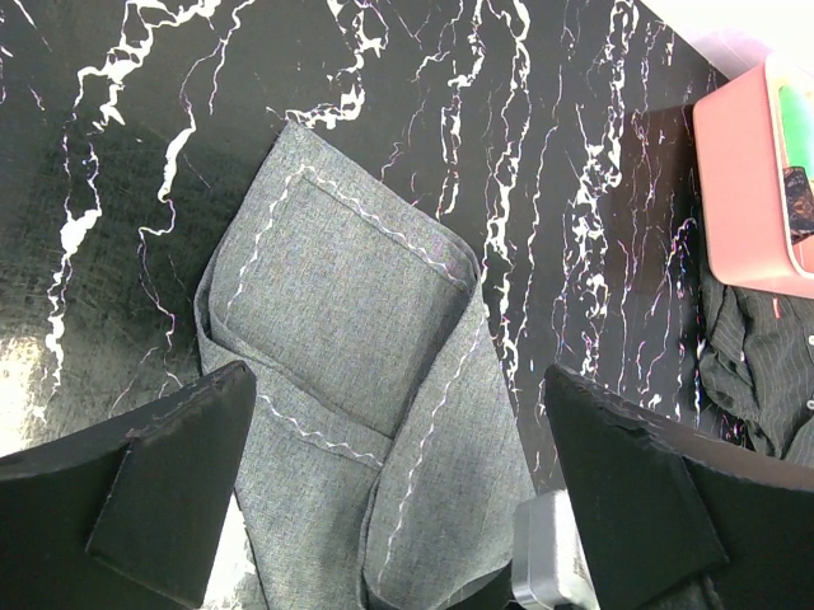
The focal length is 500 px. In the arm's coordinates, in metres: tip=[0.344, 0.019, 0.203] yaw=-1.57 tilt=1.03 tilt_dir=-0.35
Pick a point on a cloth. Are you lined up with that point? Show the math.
Cloth: pixel (383, 477)
Going straight down, the gripper lands at: (252, 356)
Gap right in the picture ~ 0.096 m
Gap up in the picture ~ -0.087 m
Picture right, in the arm's axes = (cos(yaw), sin(yaw)) = (cos(-1.57), sin(-1.57)) = (0.001, -1.000)
Picture up, in the arm's axes = (-sin(yaw), cos(yaw)) = (1.000, 0.001)
Move = gap right * picture right + gap up * picture up = 0.096 * (0.001, -1.000) + (-0.087) * (1.000, 0.001) = (-0.087, -0.096) m
Target = tip + move = (0.344, 0.019) + (-0.087, -0.096) = (0.257, -0.077) m
Distance to move = sqrt((-0.087)**2 + (-0.096)**2) = 0.130 m
Lined up (within 0.02 m)? 0.130 >= 0.02, so no
